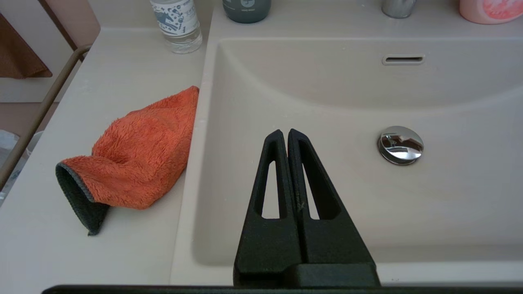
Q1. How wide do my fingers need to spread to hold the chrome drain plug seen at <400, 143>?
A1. My estimate is 6.6 cm.

